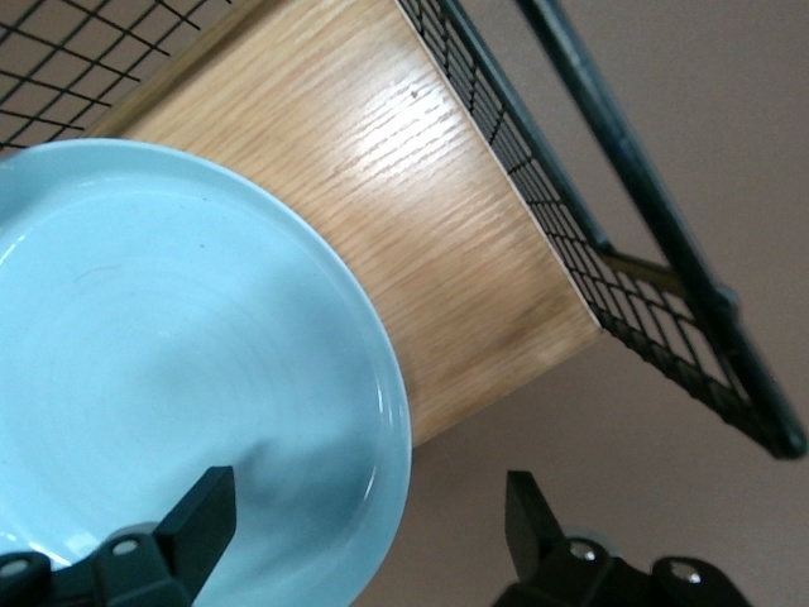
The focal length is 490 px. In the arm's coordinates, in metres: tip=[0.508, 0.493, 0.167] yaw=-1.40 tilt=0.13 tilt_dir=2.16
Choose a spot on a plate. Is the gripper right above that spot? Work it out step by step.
Plate: at (164, 367)
Where the gripper would land: (375, 483)
Gap right in the image ≈ -0.076 m
Gap up in the image ≈ 0.036 m
Image right, in the arm's axes = (cos(yaw), sin(yaw)) = (cos(-1.40), sin(-1.40)) = (0.170, -0.985)
Image up, in the arm's axes = (-sin(yaw), cos(yaw)) = (0.985, 0.170)
Move = gap right · image right + gap up · image up = -0.076 · (0.170, -0.985) + 0.036 · (0.985, 0.170) = (0.023, 0.081) m
New position = tip + move = (0.508, 0.493) + (0.023, 0.081) = (0.531, 0.574) m
Length of the move = √(0.023² + 0.081²) = 0.084 m
Lined up (within 0.02 m)? 0.084 ≥ 0.02, so no
